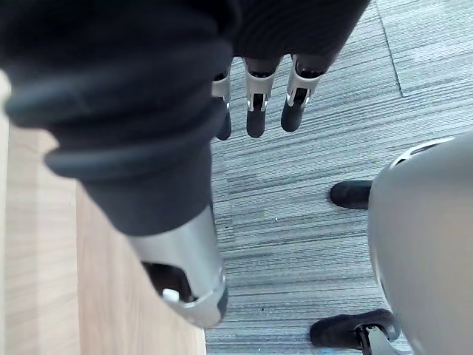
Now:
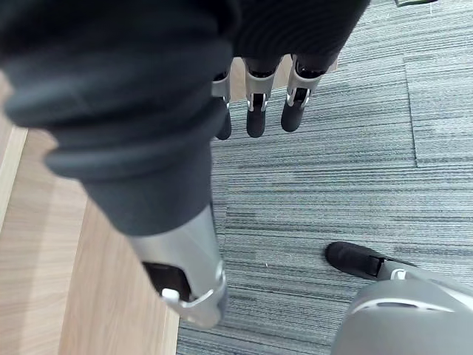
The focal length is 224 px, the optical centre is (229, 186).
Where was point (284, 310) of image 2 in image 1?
[302, 257]
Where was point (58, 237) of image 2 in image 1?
[54, 237]
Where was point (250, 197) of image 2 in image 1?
[248, 159]
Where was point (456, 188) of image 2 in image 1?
[441, 110]
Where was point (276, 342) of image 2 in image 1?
[299, 288]
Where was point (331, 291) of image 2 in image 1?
[342, 229]
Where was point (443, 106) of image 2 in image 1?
[418, 35]
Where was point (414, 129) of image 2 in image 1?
[395, 61]
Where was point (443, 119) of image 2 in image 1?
[419, 47]
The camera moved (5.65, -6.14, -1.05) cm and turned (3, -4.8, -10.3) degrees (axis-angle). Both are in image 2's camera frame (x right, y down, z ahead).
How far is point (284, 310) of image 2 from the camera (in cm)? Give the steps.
Match in image 1: (302, 257)
Lens distortion: small
Without the rotation = (302, 257) rotated by (-3, 4.8, 10.3) degrees = (309, 287)
Shift in x = 309 - 284 = 25 px
Pixels from centre = 309 - 229 = 80 px
Depth = (focal length · move right - pixels from centre · move ahead) / shift = (224 · 5.65 - 80 · (-1.05)) / 25 = (1265.6 - (-84)) / 25 = 1349.6 / 25 = 54.0 cm
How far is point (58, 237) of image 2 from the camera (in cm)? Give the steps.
Match in image 1: (54, 237)
Lens distortion: small
Without the rotation = (54, 237) rotated by (-3, 4.8, 10.3) degrees = (74, 217)
Shift in y = 217 - 237 = -20 px
Pixels from centre = 217 - 186 = 31 px
Depth = (focal length · move down - pixels from centre · move ahead) / shift = (224 · (-6.14) - 31 · (-1.05)) / (-20) = (-1375.36 - (-32.55)) / (-20) = -1342.81 / (-20) = 67.1 cm
